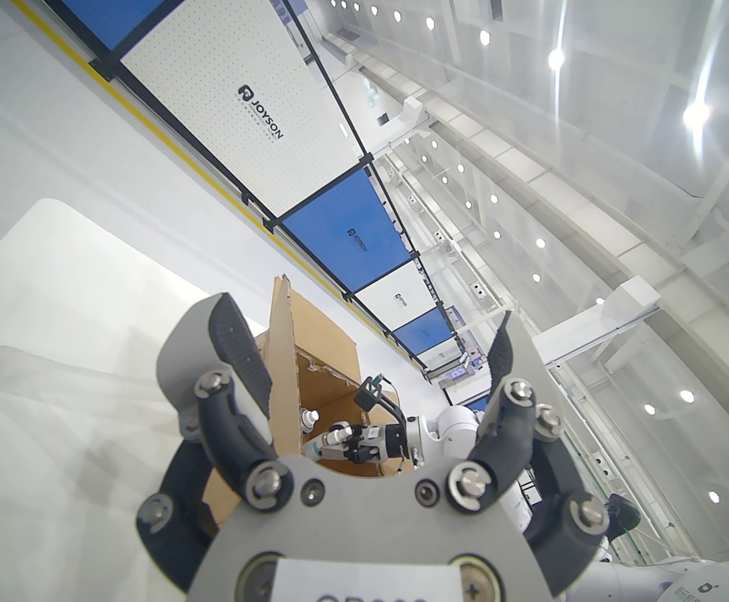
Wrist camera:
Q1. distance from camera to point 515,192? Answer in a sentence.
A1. I'd say 8.16 meters.

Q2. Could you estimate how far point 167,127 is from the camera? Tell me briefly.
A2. Approximately 1.80 meters.

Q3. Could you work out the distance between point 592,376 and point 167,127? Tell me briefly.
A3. 10.71 meters

